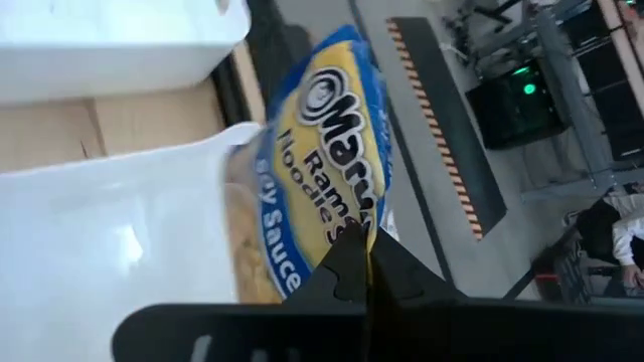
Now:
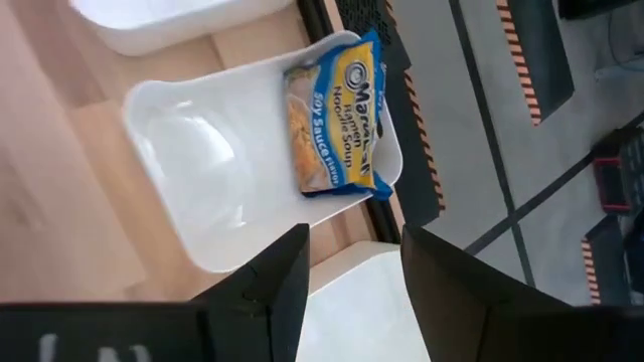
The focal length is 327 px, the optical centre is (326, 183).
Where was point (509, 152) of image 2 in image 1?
[457, 266]
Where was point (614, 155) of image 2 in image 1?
[551, 271]
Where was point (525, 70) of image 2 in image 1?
[463, 189]
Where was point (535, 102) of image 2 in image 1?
[475, 218]
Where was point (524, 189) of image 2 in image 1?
hidden
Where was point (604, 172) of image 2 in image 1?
[547, 288]
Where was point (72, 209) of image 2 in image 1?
out of view
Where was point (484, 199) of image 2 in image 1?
hidden
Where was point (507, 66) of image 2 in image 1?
[447, 185]
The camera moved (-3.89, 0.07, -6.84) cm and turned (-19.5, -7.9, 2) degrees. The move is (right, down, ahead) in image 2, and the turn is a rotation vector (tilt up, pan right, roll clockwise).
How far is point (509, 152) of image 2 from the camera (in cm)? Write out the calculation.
Match in image 1: (457, 266)
Lens distortion: small
Corrected for the turn = (457, 266) rotated by (19.5, 7.9, -2) degrees = (510, 149)
Parallax in y = 149 - 152 = -3 px, too small to triangulate
Depth ≈ 184.2 cm
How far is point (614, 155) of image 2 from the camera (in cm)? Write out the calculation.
Match in image 1: (551, 271)
Lens distortion: small
Corrected for the turn = (551, 271) rotated by (19.5, 7.9, -2) degrees = (618, 152)
Parallax in x = 618 - 614 = 4 px, too small to triangulate
Depth ≈ 219.4 cm
